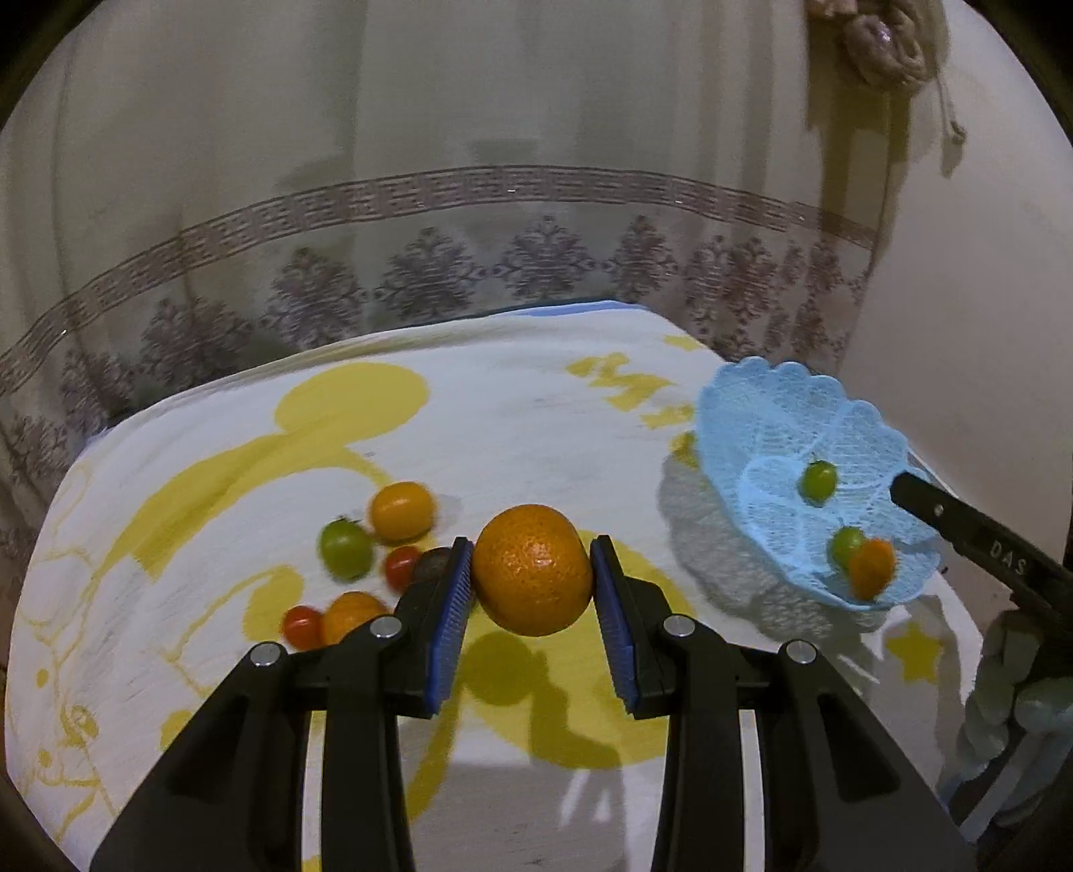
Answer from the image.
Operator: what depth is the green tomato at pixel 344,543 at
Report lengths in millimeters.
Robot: The green tomato at pixel 344,543 sits about 217 mm away.
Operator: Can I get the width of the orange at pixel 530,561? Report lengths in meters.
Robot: About 0.032 m across.
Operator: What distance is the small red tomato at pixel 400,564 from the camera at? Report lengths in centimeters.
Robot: Close to 21.1 cm.
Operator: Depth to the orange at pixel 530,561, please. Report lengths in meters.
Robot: Estimated at 0.103 m.
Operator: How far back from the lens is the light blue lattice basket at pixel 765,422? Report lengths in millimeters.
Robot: I'd estimate 307 mm.
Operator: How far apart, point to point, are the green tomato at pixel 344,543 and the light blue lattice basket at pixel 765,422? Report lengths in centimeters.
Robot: Looks like 32.7 cm.
